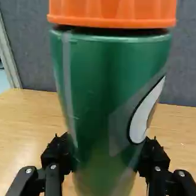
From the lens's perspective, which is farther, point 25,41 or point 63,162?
point 25,41

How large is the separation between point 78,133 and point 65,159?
5.2 centimetres

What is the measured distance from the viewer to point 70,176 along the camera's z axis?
0.29m

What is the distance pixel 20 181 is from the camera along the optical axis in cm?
10.9

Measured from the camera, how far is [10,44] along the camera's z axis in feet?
1.85

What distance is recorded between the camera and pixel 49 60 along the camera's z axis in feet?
1.85

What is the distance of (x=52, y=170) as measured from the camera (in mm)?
117

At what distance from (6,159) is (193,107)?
60.7cm

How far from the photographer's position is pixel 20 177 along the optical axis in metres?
0.11

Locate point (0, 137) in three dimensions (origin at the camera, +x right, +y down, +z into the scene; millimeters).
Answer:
(-259, 105, 383)

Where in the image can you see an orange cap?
[111,1]

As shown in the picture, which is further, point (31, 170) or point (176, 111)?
point (176, 111)

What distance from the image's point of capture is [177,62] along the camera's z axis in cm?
47.7

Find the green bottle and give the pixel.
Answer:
[100,82]

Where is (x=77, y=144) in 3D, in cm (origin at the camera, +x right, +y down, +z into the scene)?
(-1.7, 3.9, 11.8)

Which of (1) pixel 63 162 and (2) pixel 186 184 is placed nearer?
(2) pixel 186 184

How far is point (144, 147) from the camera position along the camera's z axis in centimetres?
14.3

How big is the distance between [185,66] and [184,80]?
50 millimetres
